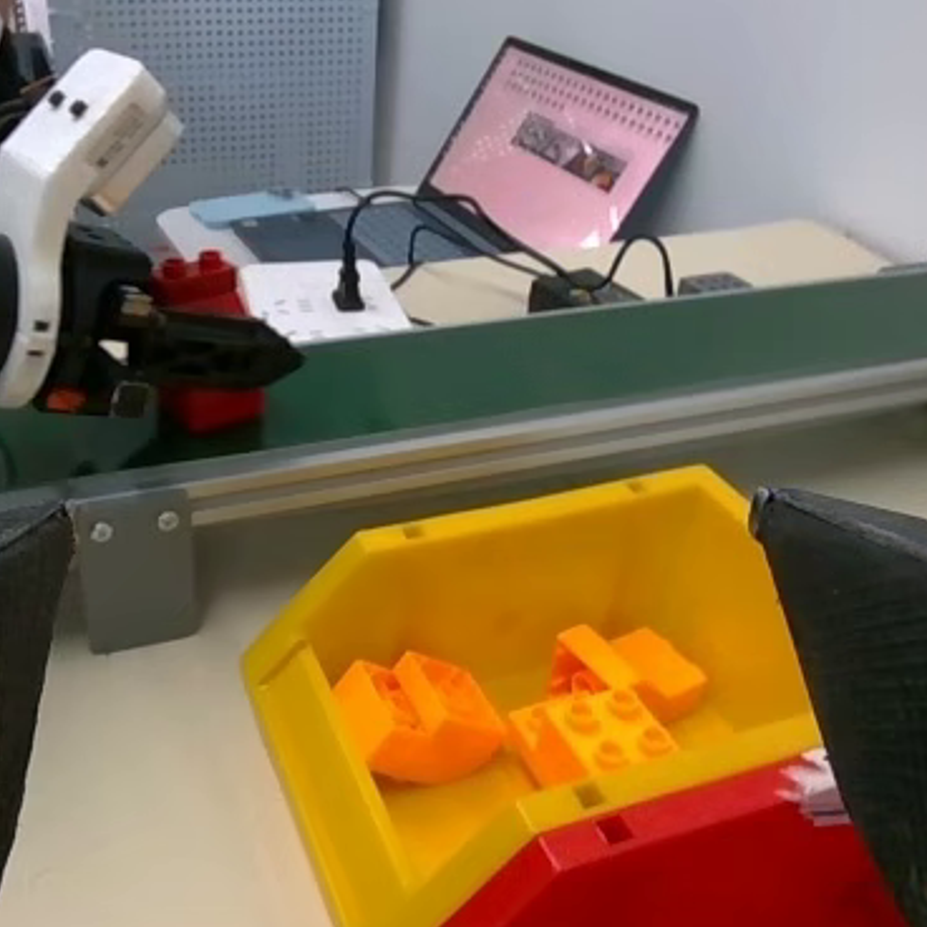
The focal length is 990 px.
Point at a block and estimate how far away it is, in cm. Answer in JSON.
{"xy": [668, 688], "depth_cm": 34.6}
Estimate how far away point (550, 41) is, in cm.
120.5
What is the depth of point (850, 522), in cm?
8.6
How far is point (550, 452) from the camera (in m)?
0.410
